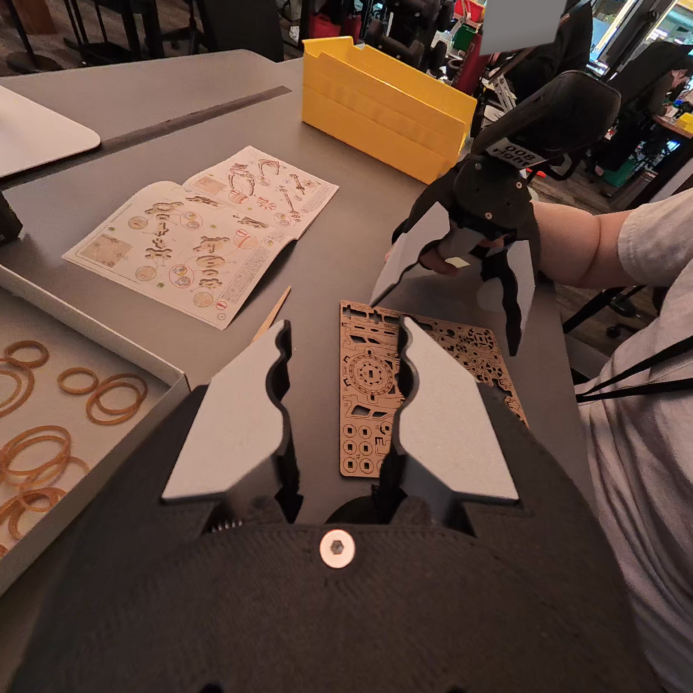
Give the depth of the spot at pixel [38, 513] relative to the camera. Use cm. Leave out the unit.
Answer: 14.6
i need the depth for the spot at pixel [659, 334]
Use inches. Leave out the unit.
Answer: 12.2
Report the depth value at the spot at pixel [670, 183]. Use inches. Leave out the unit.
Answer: 23.6
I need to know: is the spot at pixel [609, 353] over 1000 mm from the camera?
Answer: yes
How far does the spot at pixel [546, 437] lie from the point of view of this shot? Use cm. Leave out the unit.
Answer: 27.1
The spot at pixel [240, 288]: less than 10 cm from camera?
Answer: no
